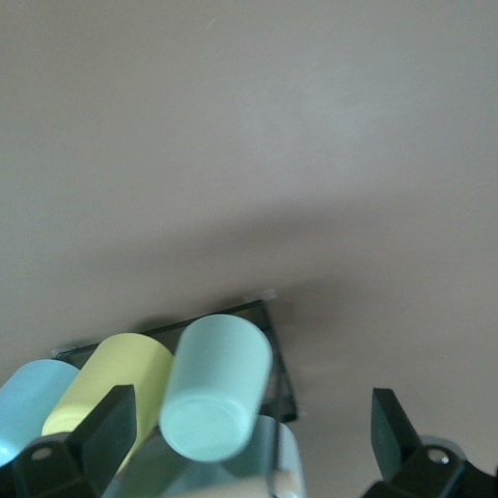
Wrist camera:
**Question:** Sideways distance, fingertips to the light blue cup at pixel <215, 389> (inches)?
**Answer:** It comes to 1.2 in left.

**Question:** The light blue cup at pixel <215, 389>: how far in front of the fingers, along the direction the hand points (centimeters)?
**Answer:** About 8.4 cm, forward only.

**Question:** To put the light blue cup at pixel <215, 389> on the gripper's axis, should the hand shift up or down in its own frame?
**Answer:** Move down.

